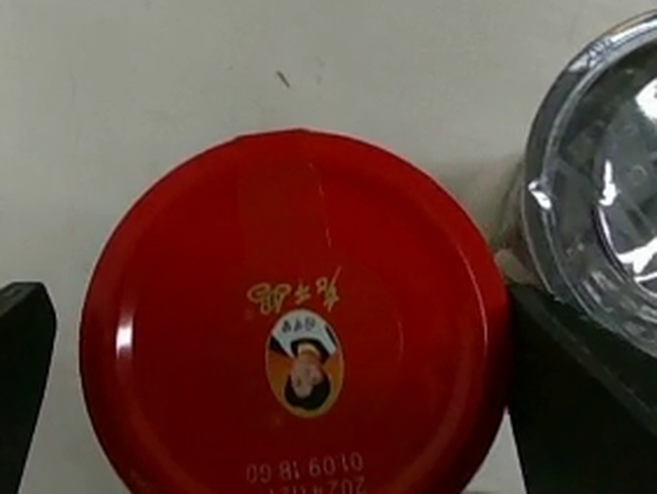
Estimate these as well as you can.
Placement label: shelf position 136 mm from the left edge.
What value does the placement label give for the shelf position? The placement label gives a shelf position of 136 mm from the left edge.
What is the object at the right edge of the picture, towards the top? A clear, transparent round container.
Quick one: depth of the spot at column 185, row 234? (Unit: inches) Digits only. 5.3
What's the camera's distance to the red-capped jar at column 294, row 343? (Unit: inches) Digits only. 5.2
How far does the spot at column 36, row 341 lie from the point of view of this shot? (Unit: inches) Digits only. 5.6
Measure how far the spot at column 131, row 54 and the red-capped jar at column 294, row 343 are from each other. (Unit: inches) Digits only. 6.9
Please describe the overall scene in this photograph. A round red lid with gold lettering, a small oval portrait and a printed code is seen from above, between two dark gripper fingers. A clear round container stands to the right, partly out of view. Both are set against a plain, pale surface.
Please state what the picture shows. The picture shows a red lid bearing an upside-down oval portrait between two black gripper fingers, with a clear round container nearby on a pale surface.
